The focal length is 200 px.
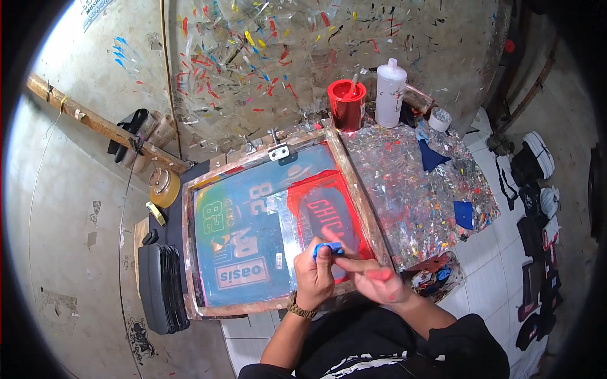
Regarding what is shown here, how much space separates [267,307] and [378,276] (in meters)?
0.296

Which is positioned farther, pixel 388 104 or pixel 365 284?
pixel 388 104

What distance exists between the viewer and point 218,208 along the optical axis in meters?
0.579

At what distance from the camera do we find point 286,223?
0.512 meters

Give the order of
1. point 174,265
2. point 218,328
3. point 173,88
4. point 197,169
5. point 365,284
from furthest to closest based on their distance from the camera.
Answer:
point 218,328 > point 197,169 > point 174,265 > point 173,88 > point 365,284

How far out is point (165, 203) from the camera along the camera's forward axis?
60.6 centimetres

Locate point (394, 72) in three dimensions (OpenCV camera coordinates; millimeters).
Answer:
(229, -313, 398)

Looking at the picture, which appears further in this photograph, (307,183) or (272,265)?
(307,183)

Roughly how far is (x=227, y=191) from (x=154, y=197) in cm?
34.0

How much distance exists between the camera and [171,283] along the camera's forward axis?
0.461 meters

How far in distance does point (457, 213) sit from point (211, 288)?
747mm

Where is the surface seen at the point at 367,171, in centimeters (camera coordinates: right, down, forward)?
(17.3, -6.1, 53.5)

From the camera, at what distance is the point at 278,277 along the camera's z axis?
1.501ft

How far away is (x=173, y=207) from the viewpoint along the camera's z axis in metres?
0.633

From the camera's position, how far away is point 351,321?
40.3cm

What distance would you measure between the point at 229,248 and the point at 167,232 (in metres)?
0.311

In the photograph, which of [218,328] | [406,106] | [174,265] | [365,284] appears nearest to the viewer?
[365,284]

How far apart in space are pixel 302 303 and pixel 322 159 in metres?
0.415

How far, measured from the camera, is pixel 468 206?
1.402 feet

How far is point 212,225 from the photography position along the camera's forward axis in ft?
1.823

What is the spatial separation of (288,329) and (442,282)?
0.920 m

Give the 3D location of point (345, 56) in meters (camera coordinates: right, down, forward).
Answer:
(0.115, -0.407, 0.468)
